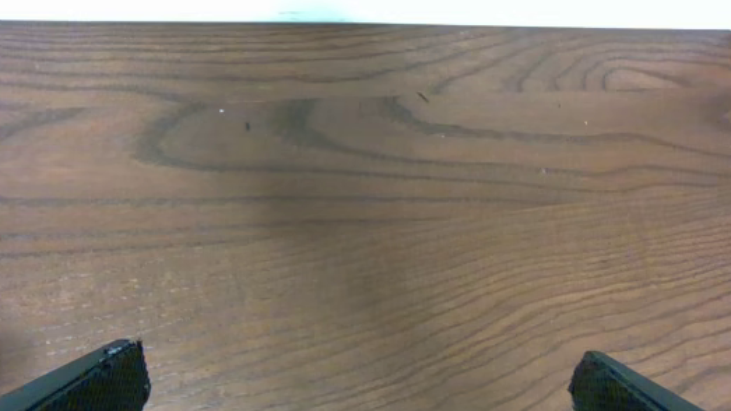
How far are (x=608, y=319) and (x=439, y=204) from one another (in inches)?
5.99

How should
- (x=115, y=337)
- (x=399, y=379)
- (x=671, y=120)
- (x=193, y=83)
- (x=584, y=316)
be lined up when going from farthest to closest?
(x=671, y=120)
(x=584, y=316)
(x=193, y=83)
(x=399, y=379)
(x=115, y=337)

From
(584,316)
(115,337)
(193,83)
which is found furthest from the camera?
(584,316)

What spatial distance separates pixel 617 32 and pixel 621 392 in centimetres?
43.7

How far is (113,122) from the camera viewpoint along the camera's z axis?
281 millimetres

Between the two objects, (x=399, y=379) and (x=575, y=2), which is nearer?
(x=399, y=379)

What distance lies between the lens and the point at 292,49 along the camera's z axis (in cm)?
32.9

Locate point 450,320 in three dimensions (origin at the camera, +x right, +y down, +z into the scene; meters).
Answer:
(0.056, 0.077, 0.301)

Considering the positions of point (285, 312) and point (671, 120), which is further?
point (671, 120)

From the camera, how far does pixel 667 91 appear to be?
41.9 centimetres

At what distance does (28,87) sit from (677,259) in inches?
18.96

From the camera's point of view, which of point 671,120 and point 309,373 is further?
point 671,120

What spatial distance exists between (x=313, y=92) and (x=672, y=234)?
31.0cm

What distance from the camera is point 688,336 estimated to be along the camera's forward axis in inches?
13.70

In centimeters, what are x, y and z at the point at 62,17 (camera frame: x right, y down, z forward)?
(-19.7, -12.2, 29.0)

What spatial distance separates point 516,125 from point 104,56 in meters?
0.300

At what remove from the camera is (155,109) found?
29.0cm

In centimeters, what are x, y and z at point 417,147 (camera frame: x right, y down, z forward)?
(3.7, -4.2, 33.3)

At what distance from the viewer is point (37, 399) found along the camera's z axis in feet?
0.231

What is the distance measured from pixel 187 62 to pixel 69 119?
3.24 inches

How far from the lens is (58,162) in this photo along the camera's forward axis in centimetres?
26.6

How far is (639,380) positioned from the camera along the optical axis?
77mm

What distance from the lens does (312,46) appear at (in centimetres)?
33.4
